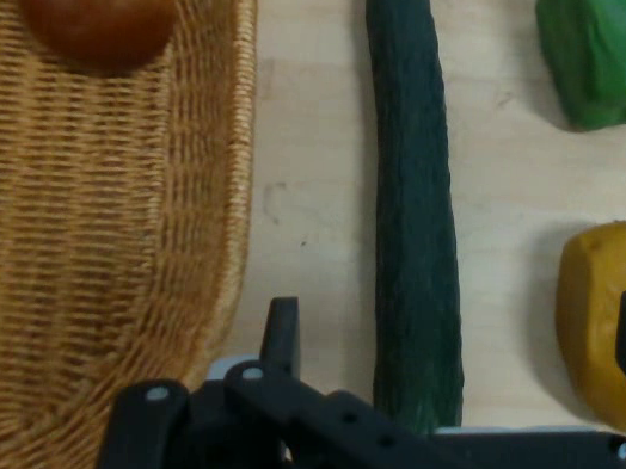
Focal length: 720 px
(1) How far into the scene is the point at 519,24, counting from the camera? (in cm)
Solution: It's roughly 39.3 centimetres from the lens.
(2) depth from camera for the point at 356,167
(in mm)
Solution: Maybe 365 millimetres.
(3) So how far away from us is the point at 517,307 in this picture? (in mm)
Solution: Around 347 millimetres.
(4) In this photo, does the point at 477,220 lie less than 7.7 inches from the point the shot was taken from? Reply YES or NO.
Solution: NO.
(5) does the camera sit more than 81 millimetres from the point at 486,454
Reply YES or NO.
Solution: YES.
